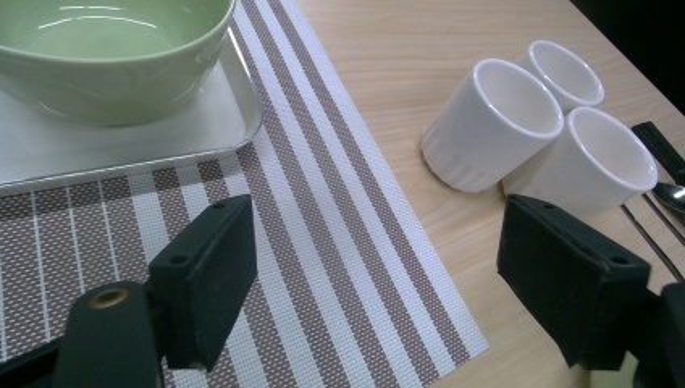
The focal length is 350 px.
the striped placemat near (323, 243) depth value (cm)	19
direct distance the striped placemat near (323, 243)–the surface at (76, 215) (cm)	12
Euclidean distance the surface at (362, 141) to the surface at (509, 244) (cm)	16
